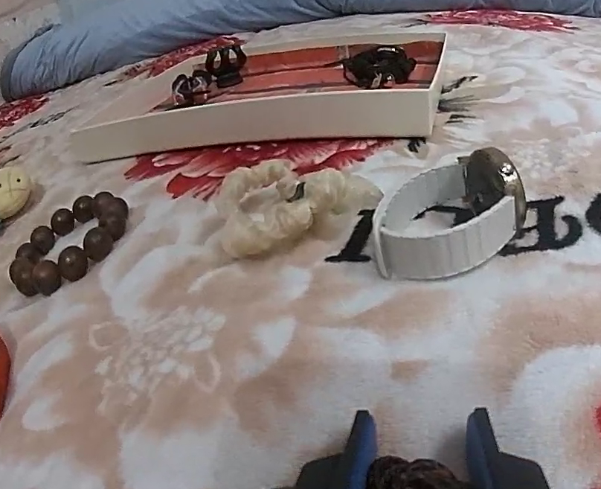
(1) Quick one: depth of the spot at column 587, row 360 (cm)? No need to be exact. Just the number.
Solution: 12
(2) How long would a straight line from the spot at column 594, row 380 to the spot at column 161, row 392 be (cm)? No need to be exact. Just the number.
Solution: 15
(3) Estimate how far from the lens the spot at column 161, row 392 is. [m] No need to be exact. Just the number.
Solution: 0.15
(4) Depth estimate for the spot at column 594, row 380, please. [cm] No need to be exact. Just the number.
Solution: 11
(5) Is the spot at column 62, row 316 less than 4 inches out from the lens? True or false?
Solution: false
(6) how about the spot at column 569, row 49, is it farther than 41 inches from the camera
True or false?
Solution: false
